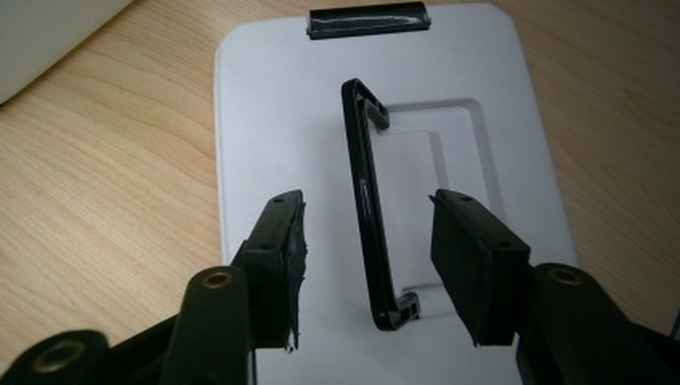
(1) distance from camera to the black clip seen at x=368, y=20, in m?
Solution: 0.192
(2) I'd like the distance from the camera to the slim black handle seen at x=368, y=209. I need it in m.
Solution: 0.135
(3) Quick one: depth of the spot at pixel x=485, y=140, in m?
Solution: 0.185
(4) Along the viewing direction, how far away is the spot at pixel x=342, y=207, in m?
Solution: 0.173
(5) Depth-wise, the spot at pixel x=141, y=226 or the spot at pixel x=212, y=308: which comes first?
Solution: spot at pixel x=212, y=308
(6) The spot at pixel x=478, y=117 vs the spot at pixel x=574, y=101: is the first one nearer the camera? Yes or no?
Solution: Yes
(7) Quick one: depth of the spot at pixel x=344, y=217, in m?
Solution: 0.172
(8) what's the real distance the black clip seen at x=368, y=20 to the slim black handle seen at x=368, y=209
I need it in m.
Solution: 0.117
